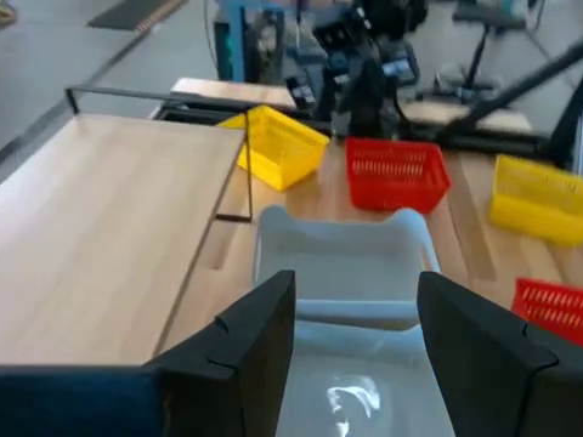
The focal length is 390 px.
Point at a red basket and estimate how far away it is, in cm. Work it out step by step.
Location: (396, 171)
Edges: (348, 172), (450, 179)
Size in the image = sqrt((450 - 348)**2 + (179 - 172)**2) = 102 px
Physical size ~ 16.1 cm
Distance from the camera = focal length * physical size / size in the image = 390 * 16.1 / 102 = 61.6 cm
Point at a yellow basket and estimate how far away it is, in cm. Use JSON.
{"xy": [559, 219], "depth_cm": 55.2}
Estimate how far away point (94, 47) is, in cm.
270.8
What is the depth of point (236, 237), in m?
0.529
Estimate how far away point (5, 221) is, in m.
0.334
